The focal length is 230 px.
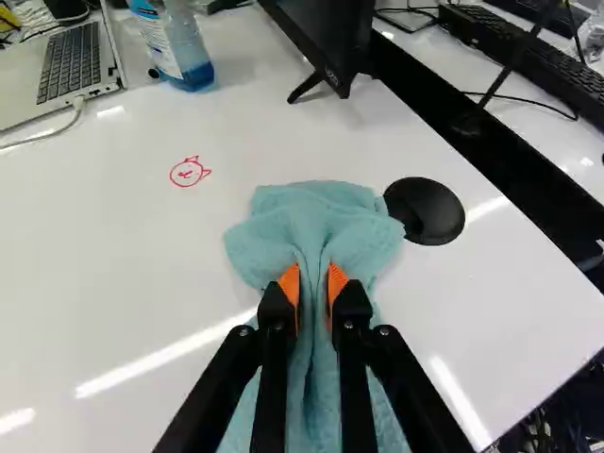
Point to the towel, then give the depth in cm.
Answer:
[326,222], 22.1 cm

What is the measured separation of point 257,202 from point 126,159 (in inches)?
7.66

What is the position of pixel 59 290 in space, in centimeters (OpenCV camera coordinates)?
(-24.4, 5.3, 21.2)

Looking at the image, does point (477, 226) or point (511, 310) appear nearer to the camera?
point (511, 310)

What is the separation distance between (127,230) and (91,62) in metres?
0.378

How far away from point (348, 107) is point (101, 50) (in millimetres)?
472

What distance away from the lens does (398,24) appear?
1.404ft

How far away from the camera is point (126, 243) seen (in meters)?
0.234

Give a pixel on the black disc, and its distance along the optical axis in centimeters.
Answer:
(425, 210), 24.7 centimeters

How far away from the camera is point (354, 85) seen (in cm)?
35.8

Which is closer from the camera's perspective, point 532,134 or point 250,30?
point 532,134

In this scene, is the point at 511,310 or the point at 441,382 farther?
the point at 511,310

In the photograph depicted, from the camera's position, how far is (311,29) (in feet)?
0.905

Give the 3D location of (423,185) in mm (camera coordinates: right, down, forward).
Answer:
(131, -59, 264)

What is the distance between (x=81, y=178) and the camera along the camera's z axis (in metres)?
0.275

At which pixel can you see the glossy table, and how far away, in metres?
(114, 265), 0.224 metres

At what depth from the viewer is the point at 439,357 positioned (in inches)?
7.30

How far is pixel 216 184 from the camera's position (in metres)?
0.269

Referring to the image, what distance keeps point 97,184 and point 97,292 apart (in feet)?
0.469

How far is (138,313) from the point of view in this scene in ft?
0.664
